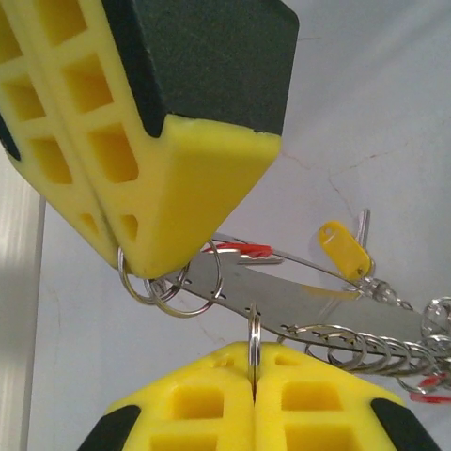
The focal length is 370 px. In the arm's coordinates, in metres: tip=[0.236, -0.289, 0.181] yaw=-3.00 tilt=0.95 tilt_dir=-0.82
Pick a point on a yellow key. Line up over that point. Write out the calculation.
Yellow key: pixel (343, 246)
Spot straight below the gripper: (335, 353)
Offset right in the picture ≈ -0.046 m (measured parallel to the ground, though from here the point appears right of the landing spot)
Offset up in the picture ≈ 0.064 m
Picture right, in the arm's axes = (cos(yaw), sin(yaw)) = (cos(-3.00), sin(-3.00)) = (-0.990, -0.141)
Picture up, in the arm's axes = (-sin(yaw), cos(yaw)) = (0.141, -0.990)
Move = offset right × picture right + offset up × picture up = -0.046 × (-0.990, -0.141) + 0.064 × (0.141, -0.990) = (0.055, -0.057) m
Goal = tip + move = (0.236, -0.289) + (0.055, -0.057) = (0.291, -0.346) m
Distance to move = √(0.055² + (-0.057)²) = 0.079 m
Lined up before the move (within 0.02 m)? 0.079 ≥ 0.02, so no
